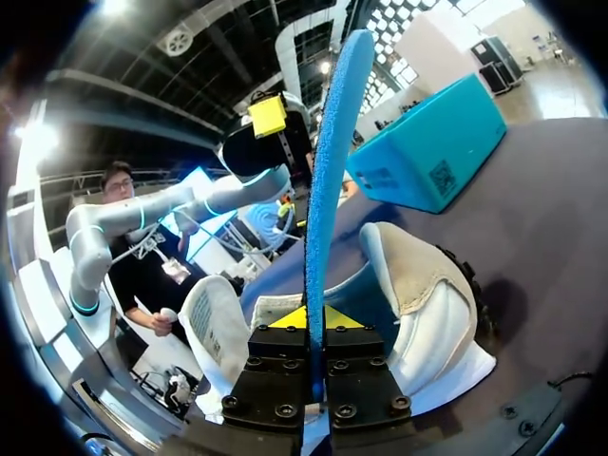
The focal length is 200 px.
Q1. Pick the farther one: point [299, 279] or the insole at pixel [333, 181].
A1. point [299, 279]

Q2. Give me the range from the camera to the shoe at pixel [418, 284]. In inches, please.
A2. 3.3

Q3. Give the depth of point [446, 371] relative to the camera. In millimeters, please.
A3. 70

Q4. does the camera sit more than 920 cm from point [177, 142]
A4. No

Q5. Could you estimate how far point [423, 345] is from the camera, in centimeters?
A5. 6.9

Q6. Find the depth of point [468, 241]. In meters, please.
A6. 0.176

